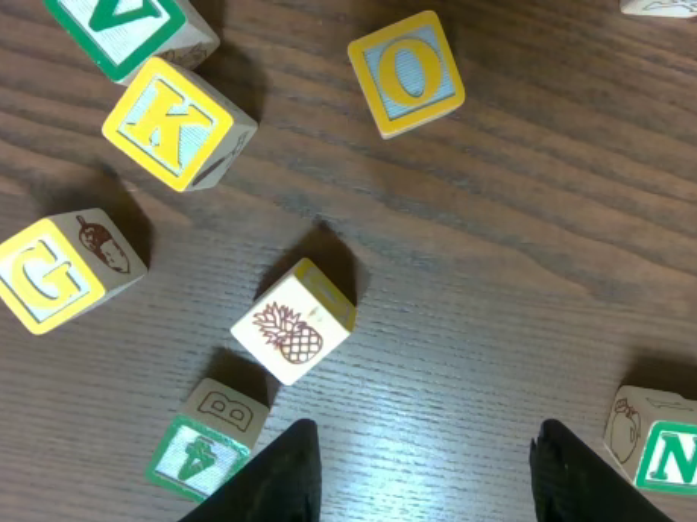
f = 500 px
Distance of the plain yellowish cube located at (66, 264) from the gripper fingertips? -> 13.5 cm
Please find the distance between the pineapple block located at (292, 328) and the gripper's fingertips. -> 8.5 cm
